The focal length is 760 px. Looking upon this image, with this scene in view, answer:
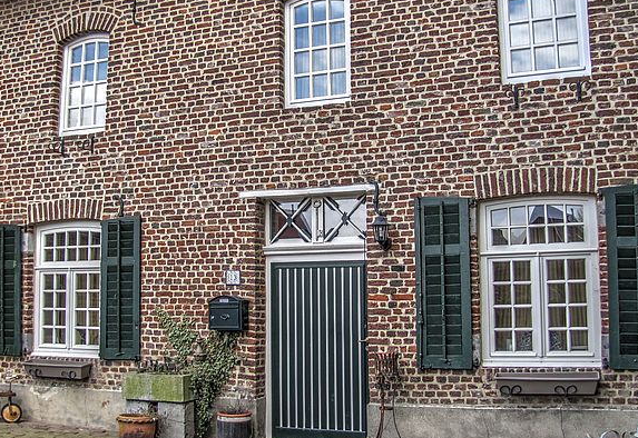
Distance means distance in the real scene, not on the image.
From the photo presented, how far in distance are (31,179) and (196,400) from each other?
13.2 ft

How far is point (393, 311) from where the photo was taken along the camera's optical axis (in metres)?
8.39

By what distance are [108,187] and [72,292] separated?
154cm

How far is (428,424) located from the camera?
8.08 m

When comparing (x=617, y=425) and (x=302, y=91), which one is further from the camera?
(x=302, y=91)

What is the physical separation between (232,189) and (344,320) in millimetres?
2135

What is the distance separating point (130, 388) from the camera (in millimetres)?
9140

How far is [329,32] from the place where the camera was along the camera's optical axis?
9.18 m

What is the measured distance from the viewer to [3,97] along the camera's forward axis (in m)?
11.1

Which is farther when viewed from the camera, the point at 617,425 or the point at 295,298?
the point at 295,298

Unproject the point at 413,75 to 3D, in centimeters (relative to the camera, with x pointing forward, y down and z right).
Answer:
(854, -164, 108)

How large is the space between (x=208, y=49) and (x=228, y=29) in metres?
0.36

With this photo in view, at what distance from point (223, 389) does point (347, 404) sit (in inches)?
60.7

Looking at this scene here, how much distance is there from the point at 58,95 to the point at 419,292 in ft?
19.5

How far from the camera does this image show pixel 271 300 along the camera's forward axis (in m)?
9.26

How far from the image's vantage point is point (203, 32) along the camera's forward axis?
31.9 feet

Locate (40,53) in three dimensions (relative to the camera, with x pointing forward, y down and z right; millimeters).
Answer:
(10844, -2325, -3907)

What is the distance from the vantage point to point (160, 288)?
965 centimetres

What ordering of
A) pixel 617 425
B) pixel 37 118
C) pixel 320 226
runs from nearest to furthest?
pixel 617 425 → pixel 320 226 → pixel 37 118

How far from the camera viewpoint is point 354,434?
8592 mm

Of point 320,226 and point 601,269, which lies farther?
point 320,226

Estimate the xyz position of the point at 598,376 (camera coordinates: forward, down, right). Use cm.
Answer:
(743, 158, 280)

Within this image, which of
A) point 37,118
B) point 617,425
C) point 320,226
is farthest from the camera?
point 37,118
